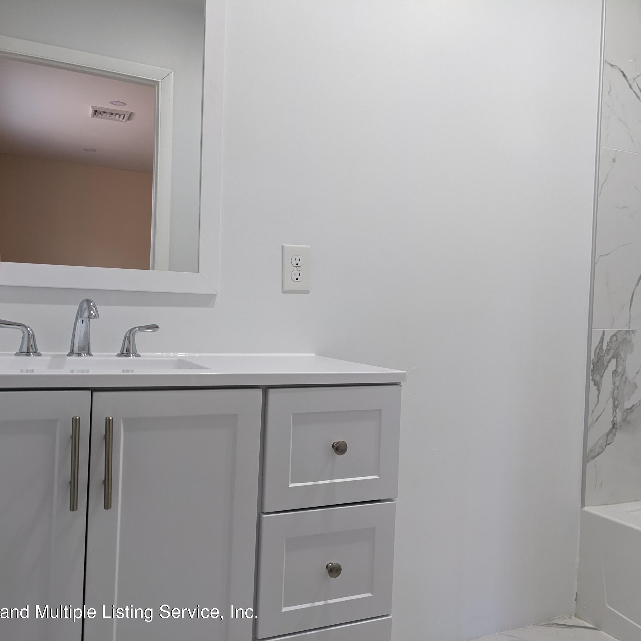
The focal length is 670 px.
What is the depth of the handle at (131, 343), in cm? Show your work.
Edges: (117, 356), (158, 325)
Actual size ~ 11.7 cm
Size in pixels = sqrt((158 - 117)**2 + (356 - 325)**2) = 51 px
Depth = focal length * actual size / size in pixels = 670 * 11.7 / 51 = 153.7 cm
